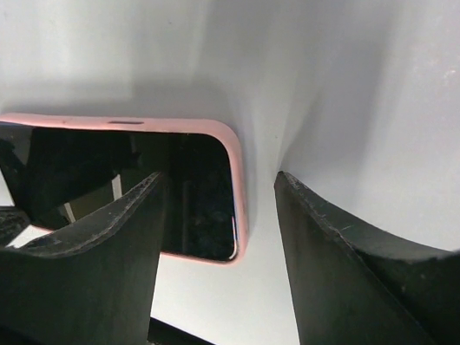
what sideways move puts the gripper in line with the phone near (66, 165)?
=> left: 0.083 metres
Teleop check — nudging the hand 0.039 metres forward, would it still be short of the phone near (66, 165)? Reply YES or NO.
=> NO
